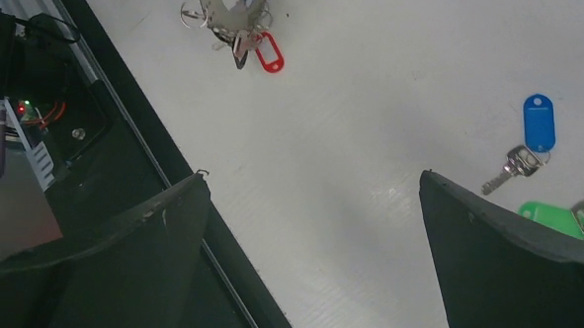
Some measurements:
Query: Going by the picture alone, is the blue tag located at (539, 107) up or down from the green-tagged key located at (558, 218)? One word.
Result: up
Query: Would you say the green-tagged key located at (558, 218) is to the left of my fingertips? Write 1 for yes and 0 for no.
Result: 0
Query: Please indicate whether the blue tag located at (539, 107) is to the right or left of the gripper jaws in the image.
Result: right
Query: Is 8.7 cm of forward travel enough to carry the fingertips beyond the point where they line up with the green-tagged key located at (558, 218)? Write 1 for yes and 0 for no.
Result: 1
